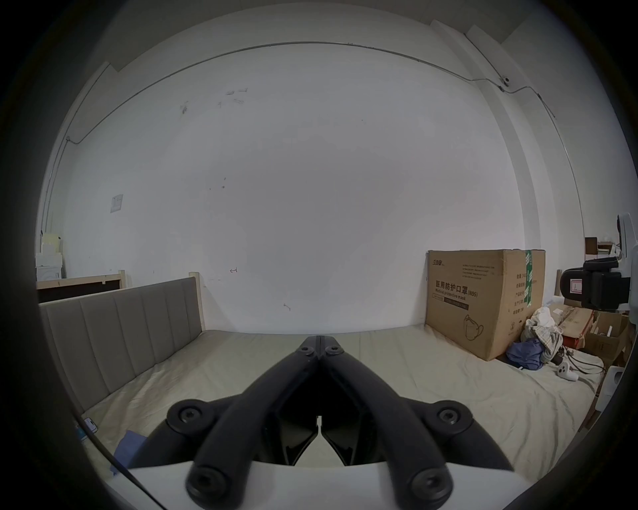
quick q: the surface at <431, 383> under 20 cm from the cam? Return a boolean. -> false
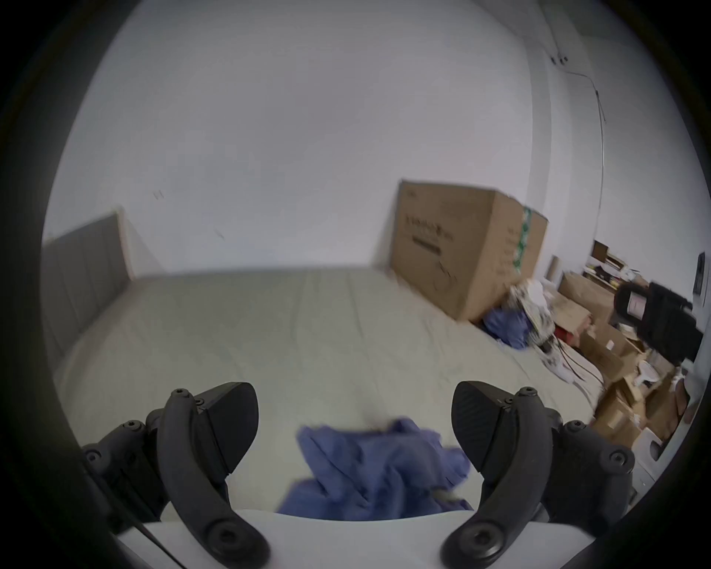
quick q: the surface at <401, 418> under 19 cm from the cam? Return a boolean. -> false
